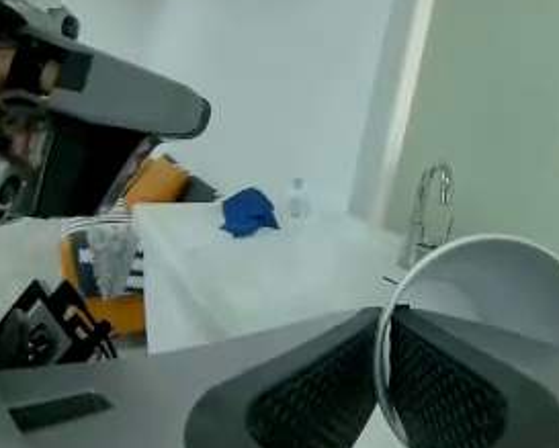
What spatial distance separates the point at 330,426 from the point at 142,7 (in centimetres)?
481.3

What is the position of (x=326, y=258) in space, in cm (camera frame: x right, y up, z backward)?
(11.4, -8.9, -77.5)

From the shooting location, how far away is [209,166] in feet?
5.536

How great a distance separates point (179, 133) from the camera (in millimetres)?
170

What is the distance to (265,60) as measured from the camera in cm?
125.4

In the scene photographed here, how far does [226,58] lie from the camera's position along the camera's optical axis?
1569mm

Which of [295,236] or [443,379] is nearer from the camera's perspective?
[443,379]

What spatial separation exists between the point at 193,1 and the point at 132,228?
6.451 ft

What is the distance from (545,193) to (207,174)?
1.557 metres

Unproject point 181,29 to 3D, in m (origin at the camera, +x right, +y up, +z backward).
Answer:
(-0.909, 1.527, -2.300)

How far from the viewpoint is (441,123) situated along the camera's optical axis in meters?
0.784

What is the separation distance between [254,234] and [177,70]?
1992 mm

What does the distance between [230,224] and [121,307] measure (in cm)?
71.4

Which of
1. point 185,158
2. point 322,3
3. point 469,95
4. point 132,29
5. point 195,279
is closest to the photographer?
point 195,279

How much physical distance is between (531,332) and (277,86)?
1234mm

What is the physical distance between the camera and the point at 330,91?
3.045 ft

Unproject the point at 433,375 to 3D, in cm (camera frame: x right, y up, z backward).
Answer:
(4.0, -4.6, -7.9)

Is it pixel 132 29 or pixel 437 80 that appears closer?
pixel 437 80

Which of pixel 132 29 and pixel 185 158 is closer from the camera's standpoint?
pixel 185 158

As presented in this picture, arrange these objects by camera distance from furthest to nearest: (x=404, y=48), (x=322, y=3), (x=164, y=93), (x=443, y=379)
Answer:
(x=322, y=3) → (x=404, y=48) → (x=164, y=93) → (x=443, y=379)

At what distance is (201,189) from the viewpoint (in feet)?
5.463

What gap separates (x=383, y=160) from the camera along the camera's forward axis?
0.929 m

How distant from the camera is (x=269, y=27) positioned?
123.4 centimetres
